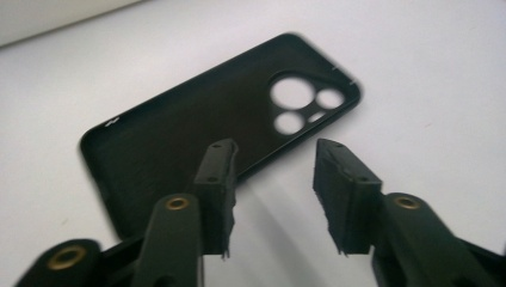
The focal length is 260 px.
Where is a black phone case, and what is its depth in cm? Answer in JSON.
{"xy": [142, 148], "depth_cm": 16.0}
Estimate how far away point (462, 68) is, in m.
0.202
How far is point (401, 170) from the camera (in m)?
0.158
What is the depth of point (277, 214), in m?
0.143
